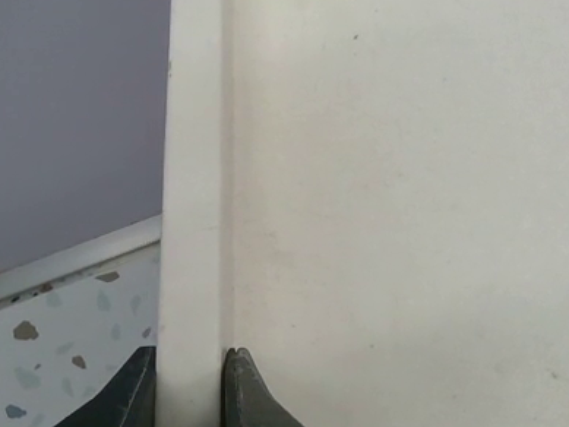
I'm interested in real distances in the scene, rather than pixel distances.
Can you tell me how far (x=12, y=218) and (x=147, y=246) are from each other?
3.91 inches

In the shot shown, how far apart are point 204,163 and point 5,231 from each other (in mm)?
311

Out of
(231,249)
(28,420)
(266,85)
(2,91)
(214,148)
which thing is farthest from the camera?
(28,420)

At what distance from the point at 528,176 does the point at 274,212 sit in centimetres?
7.9

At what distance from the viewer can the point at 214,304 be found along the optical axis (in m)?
0.128

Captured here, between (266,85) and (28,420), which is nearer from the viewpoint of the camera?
(266,85)

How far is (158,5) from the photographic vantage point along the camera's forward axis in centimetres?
28.0

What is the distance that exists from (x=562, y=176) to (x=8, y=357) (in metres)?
0.371

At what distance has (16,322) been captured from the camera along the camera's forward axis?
15.78 inches

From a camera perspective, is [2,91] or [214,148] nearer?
[214,148]

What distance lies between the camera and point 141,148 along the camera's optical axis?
370 millimetres

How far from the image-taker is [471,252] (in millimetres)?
172

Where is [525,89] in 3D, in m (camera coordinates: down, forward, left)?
(-0.039, 0.194, -0.076)

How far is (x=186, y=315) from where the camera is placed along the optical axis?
12.6cm

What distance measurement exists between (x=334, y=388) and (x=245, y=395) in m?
0.058

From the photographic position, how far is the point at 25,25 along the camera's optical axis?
0.841 ft

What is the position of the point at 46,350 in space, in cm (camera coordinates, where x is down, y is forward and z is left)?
(9.9, 39.3, 17.3)

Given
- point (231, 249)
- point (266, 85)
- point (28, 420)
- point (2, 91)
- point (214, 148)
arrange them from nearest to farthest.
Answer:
point (214, 148), point (231, 249), point (266, 85), point (2, 91), point (28, 420)

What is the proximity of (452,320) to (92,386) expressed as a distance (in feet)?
0.986

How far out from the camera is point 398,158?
7.13 inches

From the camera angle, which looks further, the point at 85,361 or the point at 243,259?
the point at 85,361

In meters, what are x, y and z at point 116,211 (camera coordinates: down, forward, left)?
(-0.002, 0.425, 0.128)

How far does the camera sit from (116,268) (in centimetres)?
42.0
